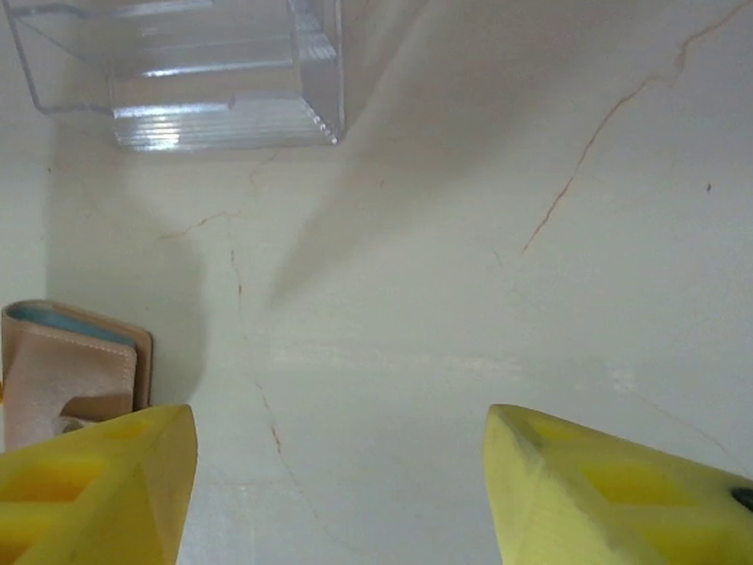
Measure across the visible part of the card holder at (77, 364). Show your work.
Actual size ~ 7.6 cm
Opposite edges: (3, 375), (151, 371)
Size in pixels = sqrt((151 - 3)**2 + (375 - 371)**2) = 148 px
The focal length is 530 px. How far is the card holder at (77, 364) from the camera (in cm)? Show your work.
Distance from the camera = focal length * actual size / size in pixels = 530 * 7.6 / 148 = 27.2 cm
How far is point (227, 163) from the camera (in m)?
0.23
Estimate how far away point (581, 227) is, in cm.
19.4
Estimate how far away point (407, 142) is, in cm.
20.3
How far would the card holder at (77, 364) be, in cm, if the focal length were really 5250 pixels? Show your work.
Distance from the camera = focal length * actual size / size in pixels = 5250 * 7.6 / 148 = 269.6 cm
